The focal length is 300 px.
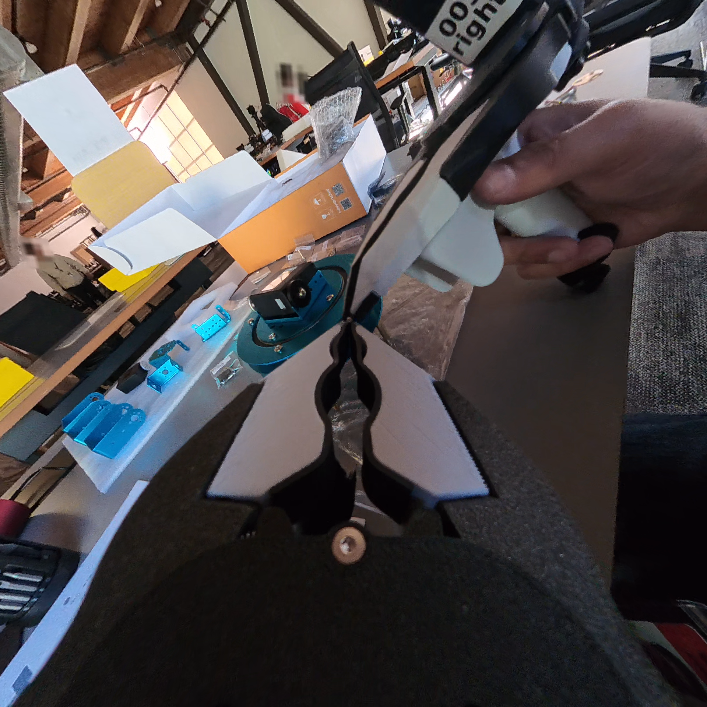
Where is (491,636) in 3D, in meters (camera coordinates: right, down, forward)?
(0.019, 0.040, 0.042)

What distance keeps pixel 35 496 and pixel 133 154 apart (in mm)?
1229

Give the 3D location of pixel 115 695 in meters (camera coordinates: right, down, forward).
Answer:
(-0.030, 0.043, 0.037)

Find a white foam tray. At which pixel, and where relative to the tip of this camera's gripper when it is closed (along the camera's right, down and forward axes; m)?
[126,451], offset (-0.281, 0.136, 0.215)

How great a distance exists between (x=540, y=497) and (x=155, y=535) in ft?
0.26

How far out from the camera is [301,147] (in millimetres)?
3391

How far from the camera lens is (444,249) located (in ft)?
0.44

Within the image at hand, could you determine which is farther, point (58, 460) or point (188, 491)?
point (58, 460)

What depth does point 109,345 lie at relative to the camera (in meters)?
1.15

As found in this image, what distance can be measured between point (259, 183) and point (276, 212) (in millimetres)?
378

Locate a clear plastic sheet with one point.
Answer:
(421,325)

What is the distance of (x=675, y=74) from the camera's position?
1517mm

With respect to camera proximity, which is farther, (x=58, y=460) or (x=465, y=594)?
(x=58, y=460)

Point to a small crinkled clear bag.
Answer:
[346,432]

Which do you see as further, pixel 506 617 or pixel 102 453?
pixel 102 453

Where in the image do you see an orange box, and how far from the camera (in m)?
(291, 218), 0.511 m

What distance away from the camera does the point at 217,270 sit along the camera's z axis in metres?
4.25

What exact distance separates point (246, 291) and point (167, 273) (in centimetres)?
84.3

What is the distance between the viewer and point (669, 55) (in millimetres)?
1610

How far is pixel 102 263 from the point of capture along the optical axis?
3992 mm

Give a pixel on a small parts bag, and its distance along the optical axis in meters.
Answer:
(226, 369), 0.382 meters

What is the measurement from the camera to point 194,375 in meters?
0.41
